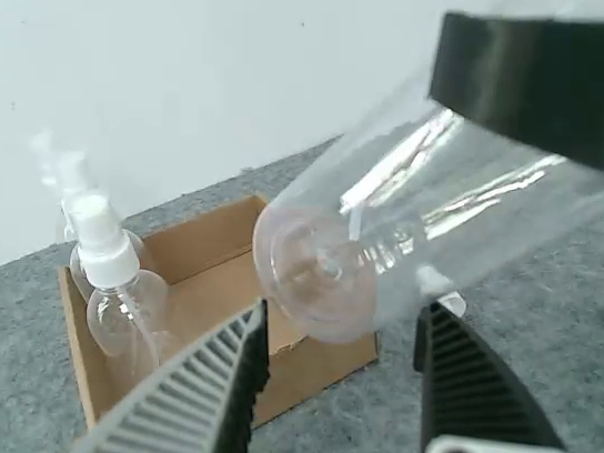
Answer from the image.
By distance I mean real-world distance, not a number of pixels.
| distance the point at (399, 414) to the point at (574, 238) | 9 inches |
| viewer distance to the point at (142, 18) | 18 inches |
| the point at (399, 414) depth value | 12 inches |
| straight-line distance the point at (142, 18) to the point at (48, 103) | 4 inches |
